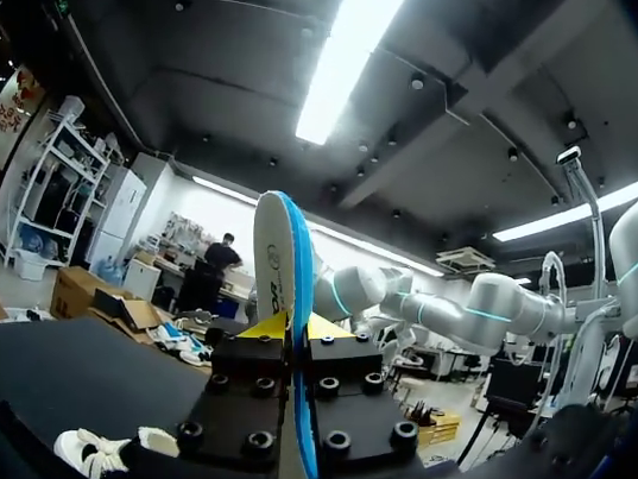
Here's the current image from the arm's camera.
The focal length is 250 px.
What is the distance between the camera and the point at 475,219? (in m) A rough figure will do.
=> 4.2
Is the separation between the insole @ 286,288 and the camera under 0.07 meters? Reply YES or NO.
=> NO
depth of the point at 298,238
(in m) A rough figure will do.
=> 0.1
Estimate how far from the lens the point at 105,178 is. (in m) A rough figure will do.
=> 2.8
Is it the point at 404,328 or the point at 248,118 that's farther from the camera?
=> point at 248,118
